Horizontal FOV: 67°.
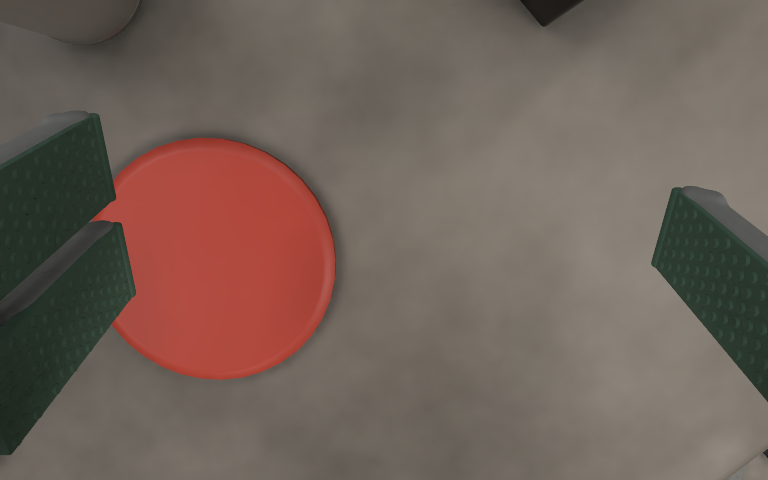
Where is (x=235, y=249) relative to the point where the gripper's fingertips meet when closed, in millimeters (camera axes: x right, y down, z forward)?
(-68, 11, 81)

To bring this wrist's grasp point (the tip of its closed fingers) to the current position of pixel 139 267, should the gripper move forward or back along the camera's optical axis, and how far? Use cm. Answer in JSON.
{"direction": "forward", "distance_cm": 8.2}

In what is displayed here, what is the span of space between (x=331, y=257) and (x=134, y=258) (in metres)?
0.088

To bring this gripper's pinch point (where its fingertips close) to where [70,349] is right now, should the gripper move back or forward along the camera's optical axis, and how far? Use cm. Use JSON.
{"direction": "back", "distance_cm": 2.4}

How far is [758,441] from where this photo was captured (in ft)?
0.920

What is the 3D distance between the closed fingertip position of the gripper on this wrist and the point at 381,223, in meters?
0.086

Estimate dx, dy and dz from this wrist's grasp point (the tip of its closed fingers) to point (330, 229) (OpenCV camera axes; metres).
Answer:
(-0.026, 0.002, 0.085)

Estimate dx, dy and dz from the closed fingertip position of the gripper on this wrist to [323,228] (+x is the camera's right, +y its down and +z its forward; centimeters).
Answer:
(-2.9, 0.2, 8.0)

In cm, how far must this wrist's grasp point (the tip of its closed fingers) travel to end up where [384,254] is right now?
9.0

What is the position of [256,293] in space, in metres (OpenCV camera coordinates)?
(-0.058, 0.024, 0.260)

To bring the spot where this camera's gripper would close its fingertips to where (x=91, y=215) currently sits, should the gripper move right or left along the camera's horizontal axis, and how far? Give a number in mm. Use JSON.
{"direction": "left", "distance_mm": 83}

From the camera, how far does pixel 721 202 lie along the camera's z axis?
0.523 ft

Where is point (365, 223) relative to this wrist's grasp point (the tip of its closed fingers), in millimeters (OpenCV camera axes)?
(-10, -1, 86)

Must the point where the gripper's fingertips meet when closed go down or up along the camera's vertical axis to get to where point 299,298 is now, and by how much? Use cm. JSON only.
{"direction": "down", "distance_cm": 3.3}

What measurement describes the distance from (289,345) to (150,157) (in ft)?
0.339

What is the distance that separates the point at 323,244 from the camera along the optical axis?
0.256m

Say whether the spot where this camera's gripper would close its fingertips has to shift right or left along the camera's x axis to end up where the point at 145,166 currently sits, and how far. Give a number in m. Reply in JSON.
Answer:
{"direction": "left", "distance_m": 0.105}

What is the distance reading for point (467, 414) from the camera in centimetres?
27.9

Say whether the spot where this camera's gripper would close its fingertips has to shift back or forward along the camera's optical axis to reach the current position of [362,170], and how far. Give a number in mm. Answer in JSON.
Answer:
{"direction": "forward", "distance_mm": 82}

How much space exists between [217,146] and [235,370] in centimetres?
10.2
